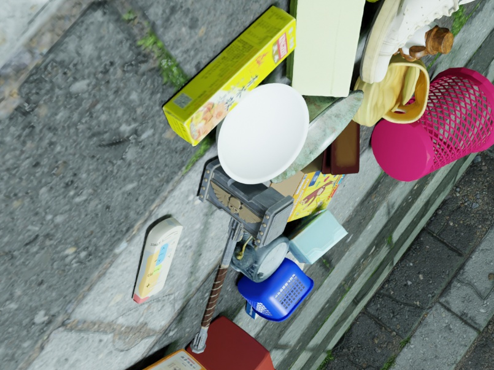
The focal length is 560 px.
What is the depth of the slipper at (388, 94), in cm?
86.1
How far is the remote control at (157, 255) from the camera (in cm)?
62.5
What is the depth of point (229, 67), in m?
0.50
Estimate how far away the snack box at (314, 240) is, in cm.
92.4
